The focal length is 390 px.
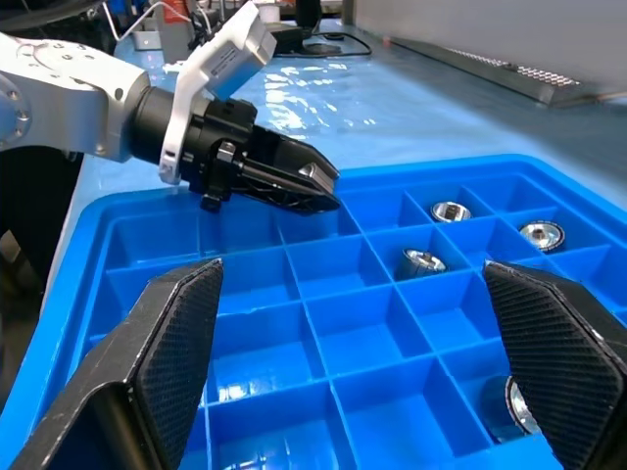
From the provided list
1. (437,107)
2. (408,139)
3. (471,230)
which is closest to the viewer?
(471,230)

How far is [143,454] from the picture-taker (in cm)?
6.1

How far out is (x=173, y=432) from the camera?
0.07 meters

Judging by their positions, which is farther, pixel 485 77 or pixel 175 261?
pixel 485 77

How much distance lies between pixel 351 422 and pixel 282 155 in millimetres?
165

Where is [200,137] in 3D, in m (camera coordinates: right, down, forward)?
(-0.064, -0.058, 0.222)

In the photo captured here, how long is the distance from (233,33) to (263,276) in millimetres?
139

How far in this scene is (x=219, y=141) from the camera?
223mm

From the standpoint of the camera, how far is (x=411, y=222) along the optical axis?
0.951ft

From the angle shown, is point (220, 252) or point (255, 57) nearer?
point (255, 57)

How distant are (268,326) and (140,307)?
0.456 feet

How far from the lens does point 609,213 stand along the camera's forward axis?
0.26 m

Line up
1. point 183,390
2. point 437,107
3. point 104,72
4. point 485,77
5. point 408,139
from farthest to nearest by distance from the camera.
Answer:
point 485,77
point 437,107
point 408,139
point 104,72
point 183,390

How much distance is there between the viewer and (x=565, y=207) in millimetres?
279

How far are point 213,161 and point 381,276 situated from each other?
122 mm

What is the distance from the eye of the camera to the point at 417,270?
0.803 ft

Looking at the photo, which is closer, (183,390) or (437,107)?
(183,390)

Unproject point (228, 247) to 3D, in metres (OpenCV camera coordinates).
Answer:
(-0.058, 0.007, 0.277)

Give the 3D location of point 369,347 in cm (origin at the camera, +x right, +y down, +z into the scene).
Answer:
(3.3, 6.1, 21.4)

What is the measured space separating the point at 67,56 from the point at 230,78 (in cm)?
9.9

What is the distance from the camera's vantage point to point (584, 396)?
0.07 metres

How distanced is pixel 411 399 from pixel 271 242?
14.5 cm

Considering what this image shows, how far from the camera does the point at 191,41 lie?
2.590ft
